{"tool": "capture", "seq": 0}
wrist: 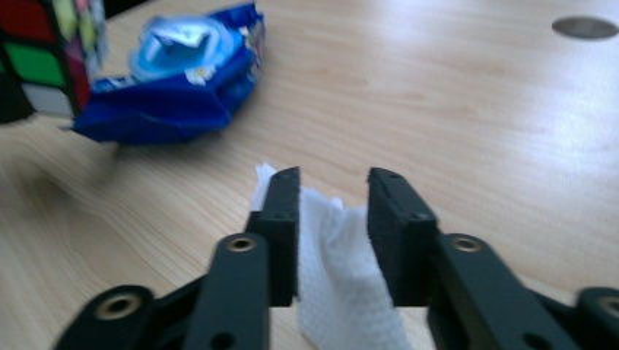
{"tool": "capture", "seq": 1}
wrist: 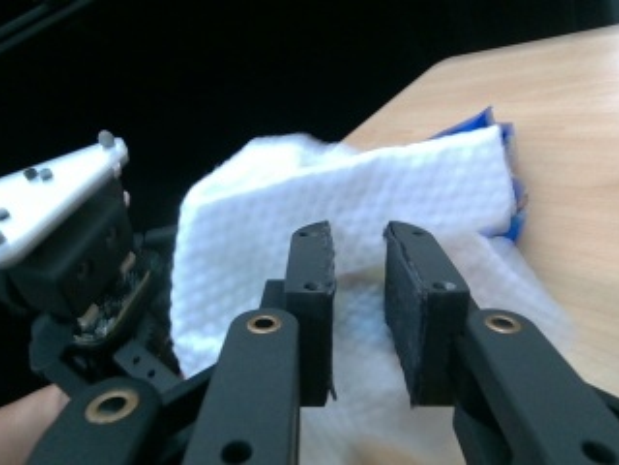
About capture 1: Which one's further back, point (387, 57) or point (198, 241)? Point (387, 57).
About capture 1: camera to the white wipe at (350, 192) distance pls Around 11.7 centimeters.
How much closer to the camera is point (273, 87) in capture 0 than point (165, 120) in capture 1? 76.6 centimeters.
